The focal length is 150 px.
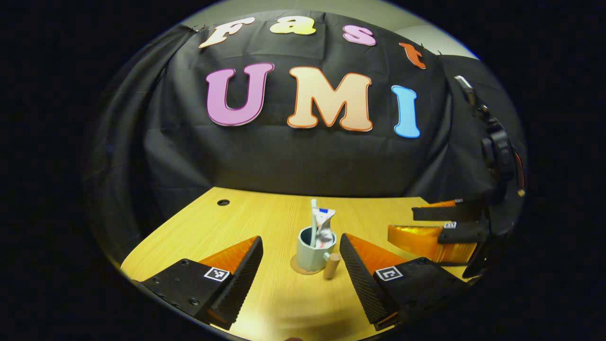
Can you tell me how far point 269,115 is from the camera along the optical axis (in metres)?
0.509

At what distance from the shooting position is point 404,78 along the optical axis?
47.9cm

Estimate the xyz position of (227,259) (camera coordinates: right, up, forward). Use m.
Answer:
(-0.057, -0.074, 0.086)

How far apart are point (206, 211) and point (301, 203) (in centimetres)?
35.4

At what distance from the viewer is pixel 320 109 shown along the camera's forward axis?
516 millimetres

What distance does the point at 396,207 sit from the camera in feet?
1.774

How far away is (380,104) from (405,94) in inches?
7.04

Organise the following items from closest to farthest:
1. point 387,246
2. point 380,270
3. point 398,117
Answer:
point 380,270, point 387,246, point 398,117

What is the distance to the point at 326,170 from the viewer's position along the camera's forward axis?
60.7cm

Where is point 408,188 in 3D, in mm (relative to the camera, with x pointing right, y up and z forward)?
(546, -91, 650)

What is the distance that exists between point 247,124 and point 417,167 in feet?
2.667

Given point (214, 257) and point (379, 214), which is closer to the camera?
point (214, 257)

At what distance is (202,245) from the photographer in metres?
0.281

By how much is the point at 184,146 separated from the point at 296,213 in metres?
0.579

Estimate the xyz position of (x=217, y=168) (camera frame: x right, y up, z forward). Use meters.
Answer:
(-0.370, 0.020, 0.580)

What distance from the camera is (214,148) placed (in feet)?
1.764

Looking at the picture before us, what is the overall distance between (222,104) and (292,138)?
320 mm

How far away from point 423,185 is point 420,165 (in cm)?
12.3

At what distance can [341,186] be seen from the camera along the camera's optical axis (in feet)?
2.094

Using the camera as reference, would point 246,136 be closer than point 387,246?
No

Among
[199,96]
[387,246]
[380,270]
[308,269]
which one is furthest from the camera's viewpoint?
[199,96]

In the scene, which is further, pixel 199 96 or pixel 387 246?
pixel 199 96

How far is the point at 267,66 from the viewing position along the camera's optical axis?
1.406ft
